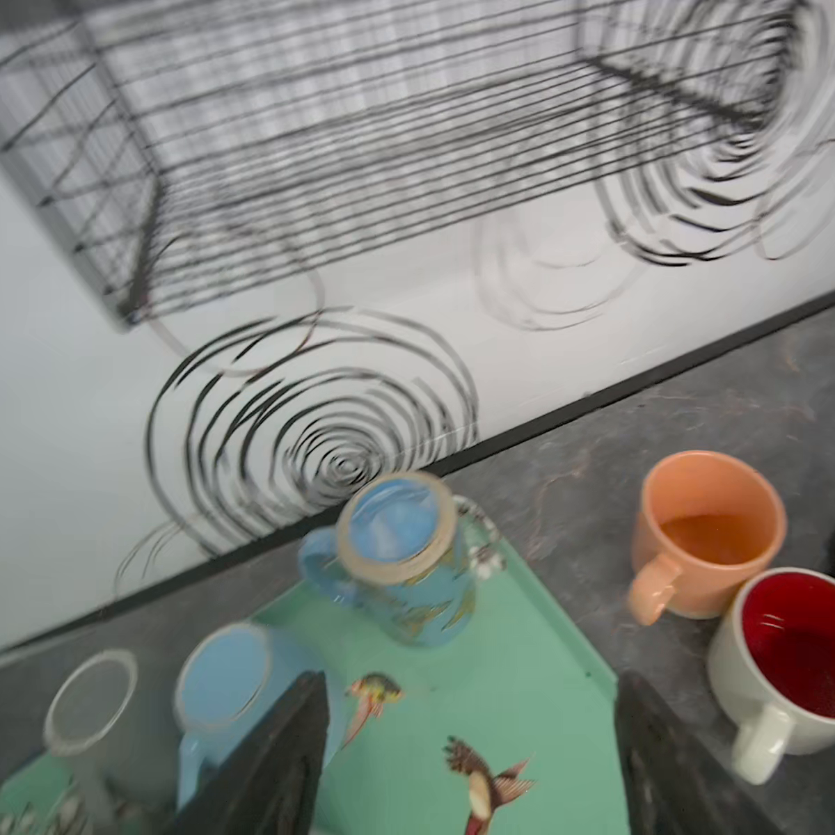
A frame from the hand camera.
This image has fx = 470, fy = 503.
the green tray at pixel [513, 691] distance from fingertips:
28.6 cm.
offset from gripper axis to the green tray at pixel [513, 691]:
Right: 3.6 cm, down: 23.2 cm.
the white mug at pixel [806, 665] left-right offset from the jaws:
Right: 23.3 cm.
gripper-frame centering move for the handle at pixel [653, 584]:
Right: 12.1 cm, down: 13.2 cm.
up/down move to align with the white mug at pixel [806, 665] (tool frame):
Down: 19.3 cm.
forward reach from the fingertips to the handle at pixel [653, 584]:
16.2 cm.
